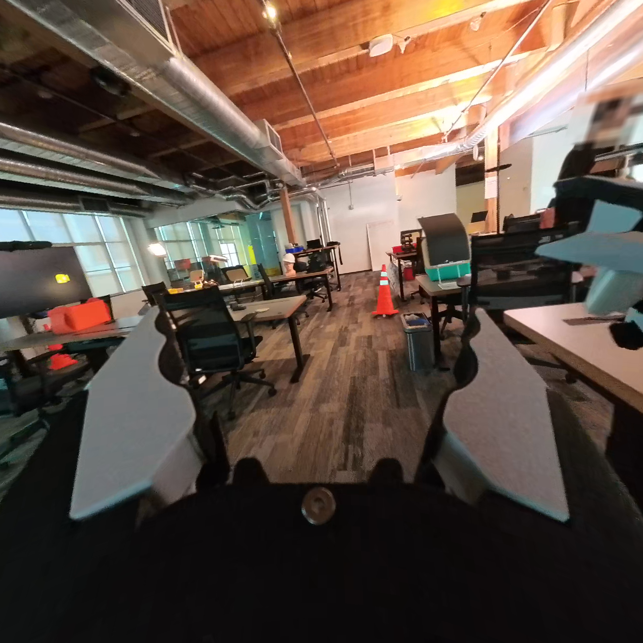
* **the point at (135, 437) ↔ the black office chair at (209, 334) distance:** 212 centimetres
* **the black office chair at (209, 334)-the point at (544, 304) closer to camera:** the point at (544, 304)
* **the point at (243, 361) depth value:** 203 centimetres
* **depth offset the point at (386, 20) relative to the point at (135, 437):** 270 centimetres
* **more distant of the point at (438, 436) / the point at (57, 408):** the point at (57, 408)
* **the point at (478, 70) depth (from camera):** 382 centimetres
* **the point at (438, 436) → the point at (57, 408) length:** 399 centimetres
